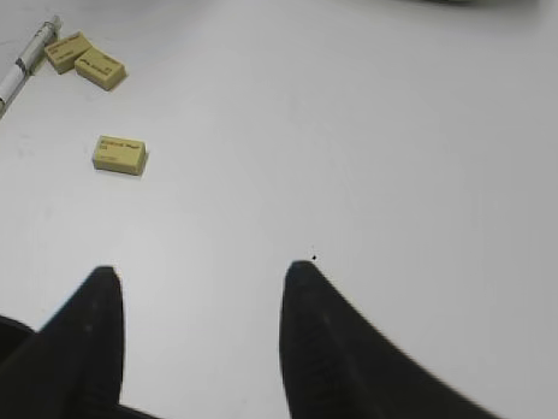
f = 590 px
(1) If I crop the image to keep only what lies right of the gripper, will the eraser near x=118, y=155 still be in the crop?
Solution: no
(2) If the image centre were the origin and the x-axis pointed left, would the eraser's x value be positive or negative?
Solution: positive
